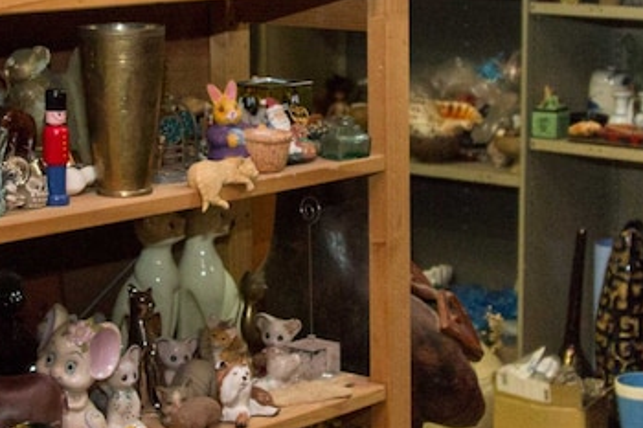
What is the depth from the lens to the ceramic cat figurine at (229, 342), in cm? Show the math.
Opposite edges: (218, 322), (218, 368)
Actual span across the line of sight ≈ 8.0 cm
Span in pixels = 368 - 322 = 46 px
Focal length ≈ 1710 px
Depth = focal length · actual span / span in pixels = 1710 · 8.0 / 46 = 297.4 cm
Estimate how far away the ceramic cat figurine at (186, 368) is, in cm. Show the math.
Opposite edges: (160, 368), (214, 368)
Actual span across the line of sight ≈ 9.0 cm
Span in pixels = 214 - 160 = 54 px
Depth = focal length · actual span / span in pixels = 1710 · 9.0 / 54 = 285.0 cm
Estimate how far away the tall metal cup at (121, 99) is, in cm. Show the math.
Opposite edges: (121, 22), (121, 197)
Actual span across the line of sight ≈ 26.7 cm
Span in pixels = 197 - 22 = 175 px
Depth = focal length · actual span / span in pixels = 1710 · 26.7 / 175 = 260.9 cm
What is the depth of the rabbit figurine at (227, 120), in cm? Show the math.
Opposite edges: (212, 84), (220, 160)
Actual span across the line of sight ≈ 12.7 cm
Span in pixels = √((220 - 212)² + (160 - 84)²) = 76 px
Depth = focal length · actual span / span in pixels = 1710 · 12.7 / 76 = 285.8 cm
